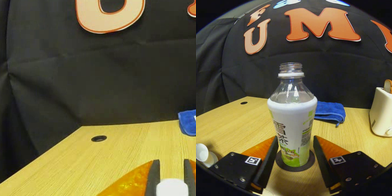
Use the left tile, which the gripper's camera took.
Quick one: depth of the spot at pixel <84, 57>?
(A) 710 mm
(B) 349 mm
(A)
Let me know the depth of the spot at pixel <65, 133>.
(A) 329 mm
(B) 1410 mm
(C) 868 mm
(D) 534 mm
(C)
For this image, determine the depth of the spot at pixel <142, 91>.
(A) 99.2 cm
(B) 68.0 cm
(B)
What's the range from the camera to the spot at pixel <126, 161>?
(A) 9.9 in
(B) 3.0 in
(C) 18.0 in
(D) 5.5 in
(C)
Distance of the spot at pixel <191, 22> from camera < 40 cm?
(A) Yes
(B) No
(B)
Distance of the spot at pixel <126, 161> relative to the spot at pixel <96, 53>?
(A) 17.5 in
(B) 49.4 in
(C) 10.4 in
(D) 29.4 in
(A)
